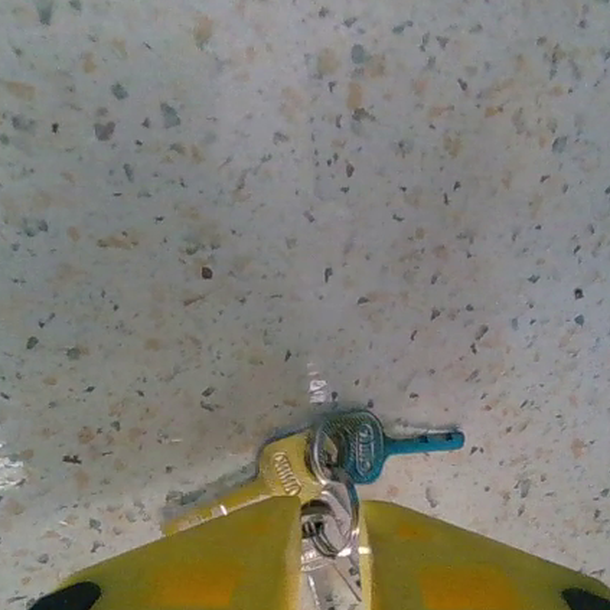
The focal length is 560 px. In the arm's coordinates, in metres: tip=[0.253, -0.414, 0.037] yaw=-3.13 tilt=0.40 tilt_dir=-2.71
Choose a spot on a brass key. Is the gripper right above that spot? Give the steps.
Brass key: at (279, 467)
Where the gripper would land: (294, 468)
Offset right in the picture ~ -0.003 m
Offset up in the picture ~ 0.001 m
Picture right, in the arm's axes = (cos(yaw), sin(yaw)) = (cos(-3.13), sin(-3.13)) = (-1.000, -0.012)
Picture up, in the arm's axes = (-sin(yaw), cos(yaw)) = (0.012, -1.000)
Move = offset right * picture right + offset up * picture up = -0.003 * (-1.000, -0.012) + 0.001 * (0.012, -1.000) = (0.003, -0.001) m
New position = tip + move = (0.253, -0.414) + (0.003, -0.001) = (0.256, -0.415) m
Length of the move = sqrt(0.003**2 + (-0.001)**2) = 0.003 m
Lined up (within 0.02 m)? 0.003 < 0.02, so yes
